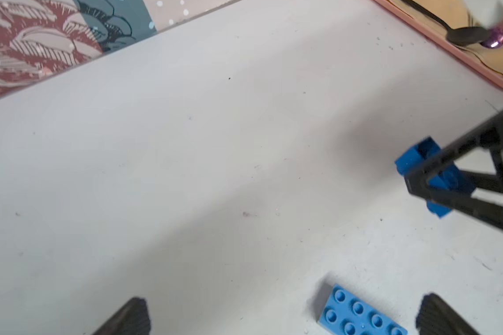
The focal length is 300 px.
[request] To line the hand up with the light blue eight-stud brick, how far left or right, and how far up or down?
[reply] Lining the jaws up with the light blue eight-stud brick requires a translation of 6.4 cm to the right and 13.9 cm down.
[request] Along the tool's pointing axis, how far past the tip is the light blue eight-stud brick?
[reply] The forward distance from the fingertips along the tool axis to the light blue eight-stud brick is 8.3 cm.
